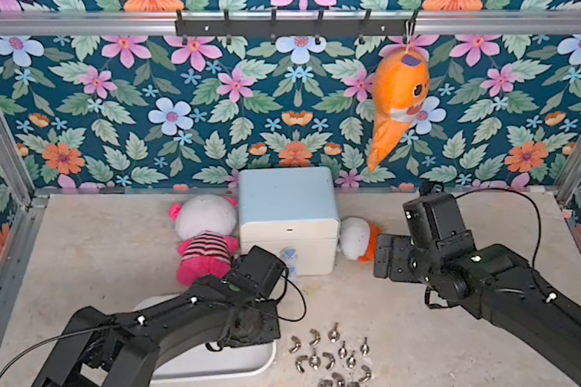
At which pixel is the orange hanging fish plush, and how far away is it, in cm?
(403, 71), 93.5 cm
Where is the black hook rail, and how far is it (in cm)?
(366, 28), 93.4 cm
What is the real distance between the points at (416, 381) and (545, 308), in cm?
42.7
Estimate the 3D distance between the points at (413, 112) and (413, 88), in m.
0.06
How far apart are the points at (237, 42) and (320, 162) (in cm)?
32.7
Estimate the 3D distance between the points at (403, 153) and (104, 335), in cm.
83.3
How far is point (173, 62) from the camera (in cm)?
102.6
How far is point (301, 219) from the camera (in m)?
0.97
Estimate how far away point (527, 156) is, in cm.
120.3
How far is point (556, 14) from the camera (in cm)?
95.4
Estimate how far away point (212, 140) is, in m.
1.17
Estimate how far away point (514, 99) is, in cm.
109.0
